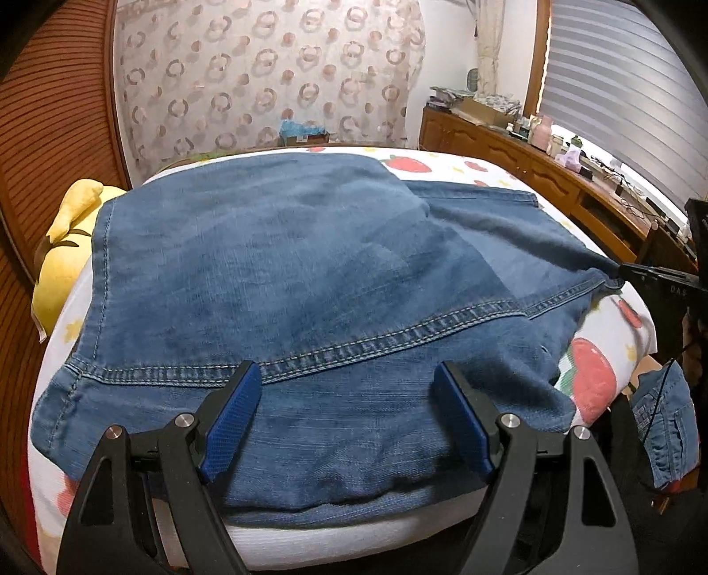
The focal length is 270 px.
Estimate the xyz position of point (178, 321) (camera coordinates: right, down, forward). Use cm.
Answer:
(-8.5, 1.2, 11.9)

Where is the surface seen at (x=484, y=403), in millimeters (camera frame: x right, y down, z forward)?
(46, 36, 79)

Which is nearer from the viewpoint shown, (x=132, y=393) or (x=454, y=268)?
(x=132, y=393)

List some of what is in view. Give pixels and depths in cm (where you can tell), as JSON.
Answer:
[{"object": "cluttered wooden dresser", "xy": [531, 168], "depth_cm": 110.7}, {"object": "yellow plush toy", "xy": [66, 248]}]

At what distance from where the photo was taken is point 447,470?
86 mm

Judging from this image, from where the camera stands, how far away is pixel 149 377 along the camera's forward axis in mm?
98

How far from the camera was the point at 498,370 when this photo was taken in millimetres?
103

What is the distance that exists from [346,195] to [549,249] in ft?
0.60

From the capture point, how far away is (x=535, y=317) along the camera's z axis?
144 mm

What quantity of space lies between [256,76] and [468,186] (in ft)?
6.15

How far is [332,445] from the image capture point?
92mm

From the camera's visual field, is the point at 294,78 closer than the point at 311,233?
No

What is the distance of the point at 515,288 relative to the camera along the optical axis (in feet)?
0.53

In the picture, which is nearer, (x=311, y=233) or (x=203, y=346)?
(x=203, y=346)

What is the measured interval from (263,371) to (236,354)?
15mm

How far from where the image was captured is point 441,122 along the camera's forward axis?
1.68 meters

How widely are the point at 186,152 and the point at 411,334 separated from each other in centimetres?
213.1

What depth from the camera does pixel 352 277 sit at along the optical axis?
13.8cm
